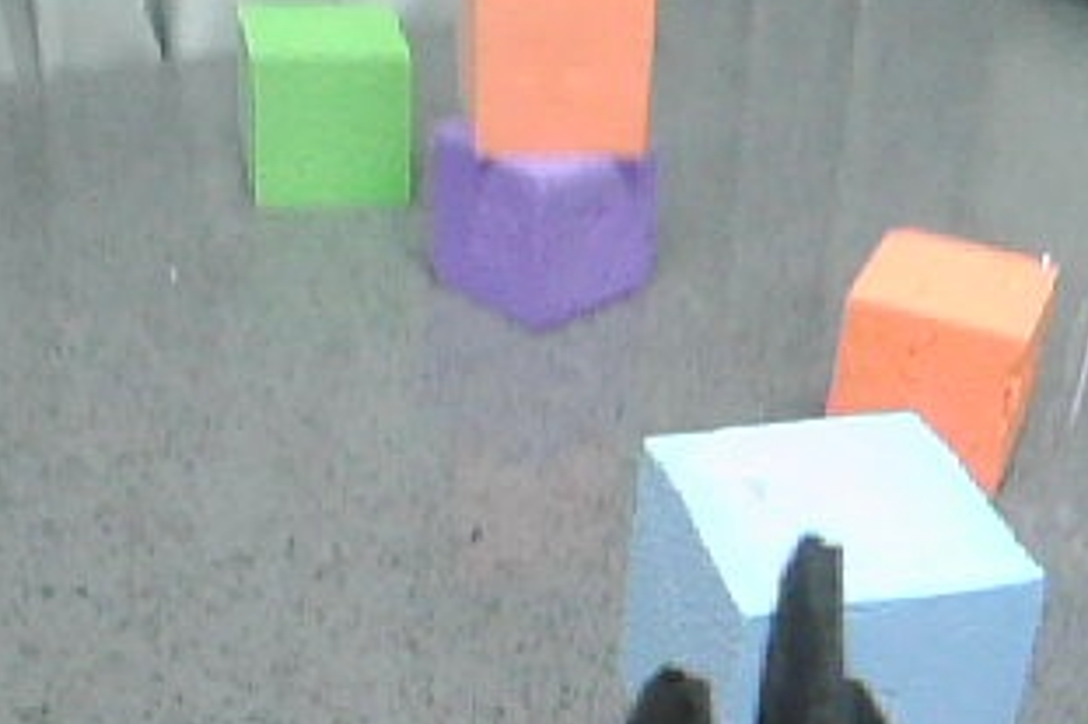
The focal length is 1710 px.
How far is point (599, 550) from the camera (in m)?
0.506
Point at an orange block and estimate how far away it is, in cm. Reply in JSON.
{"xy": [946, 330], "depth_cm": 53.0}
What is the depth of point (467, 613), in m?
0.472
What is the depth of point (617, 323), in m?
0.628
